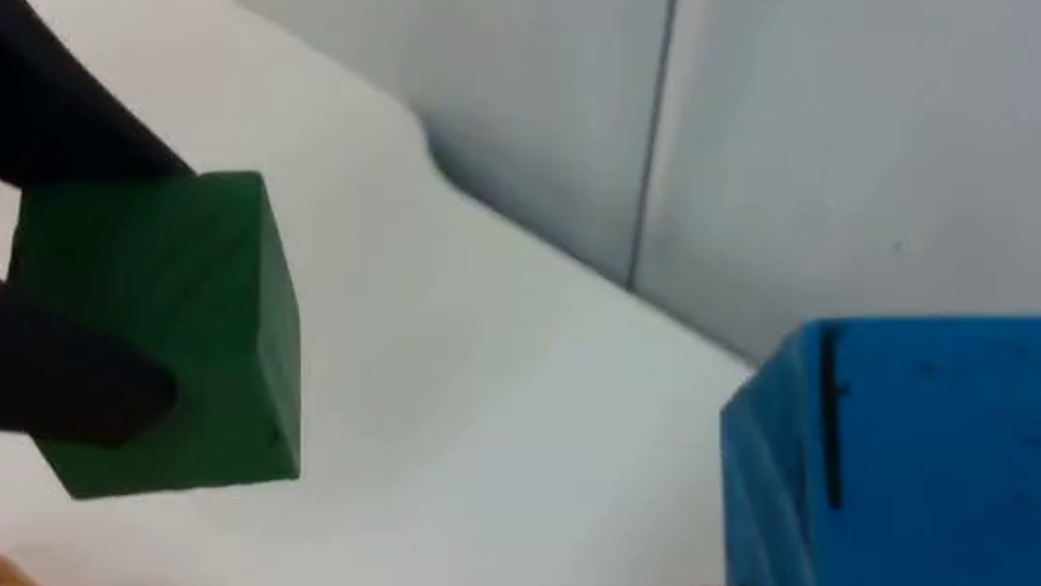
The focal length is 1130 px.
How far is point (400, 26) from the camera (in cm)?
52.6
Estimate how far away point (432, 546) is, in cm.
44.0
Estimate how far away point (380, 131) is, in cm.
55.7
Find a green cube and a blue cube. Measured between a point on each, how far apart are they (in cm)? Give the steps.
Green cube: at (168, 265), depth: about 22.7 cm
Blue cube: at (945, 480), depth: about 8.6 cm
Difference across the image: about 11.1 cm
Depth difference = 22.7 - 8.6 = 14.1 cm
Total distance = sqrt(difference across the image^2 + depth difference^2) = sqrt(11.1^2 + 14.1^2) = 17.9 cm
